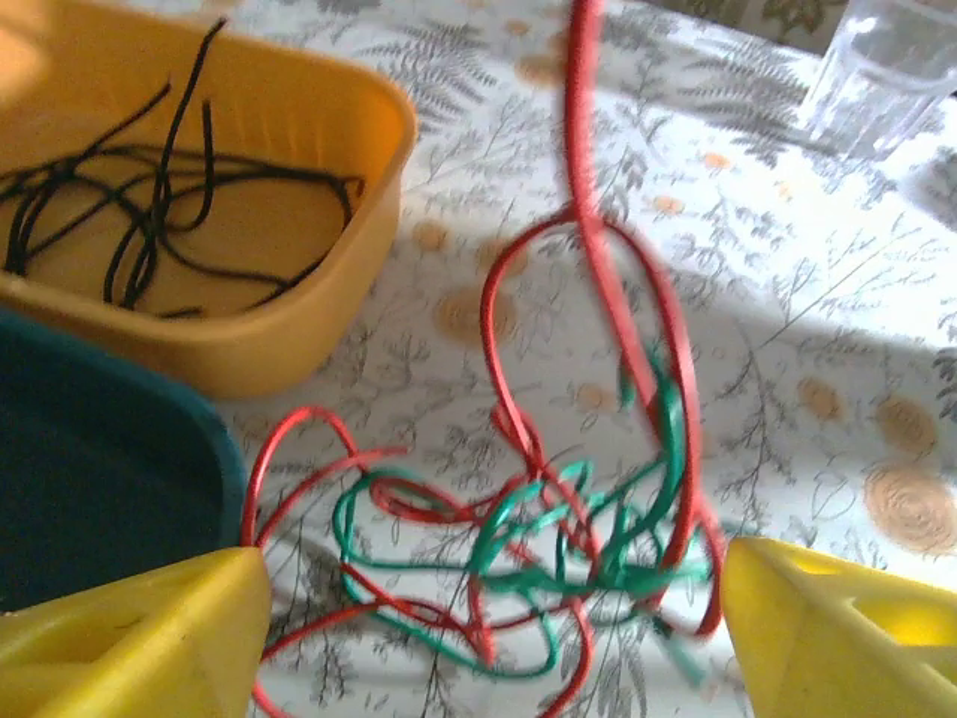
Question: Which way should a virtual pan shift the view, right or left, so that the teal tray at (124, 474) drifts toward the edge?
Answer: Right

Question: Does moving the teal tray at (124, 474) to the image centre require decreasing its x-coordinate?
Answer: No

